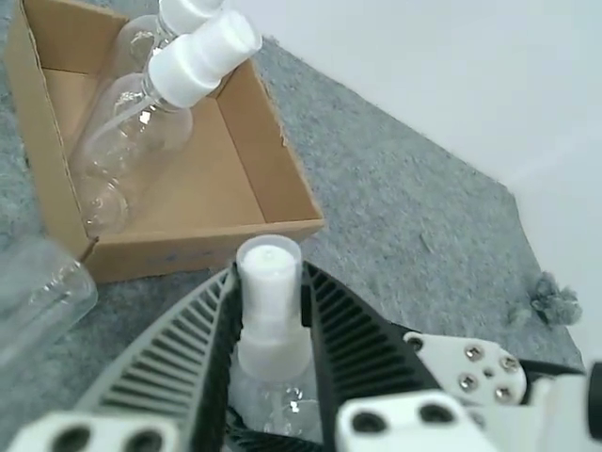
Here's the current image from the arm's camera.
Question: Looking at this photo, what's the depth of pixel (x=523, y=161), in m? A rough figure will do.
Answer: 0.72 m

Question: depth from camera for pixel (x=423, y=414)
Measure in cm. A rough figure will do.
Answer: 8 cm

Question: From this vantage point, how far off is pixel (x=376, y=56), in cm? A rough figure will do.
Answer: 54 cm

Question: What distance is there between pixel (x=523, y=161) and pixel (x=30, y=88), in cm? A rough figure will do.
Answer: 71 cm

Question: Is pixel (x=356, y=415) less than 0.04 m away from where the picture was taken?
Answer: no

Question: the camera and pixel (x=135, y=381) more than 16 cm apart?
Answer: no

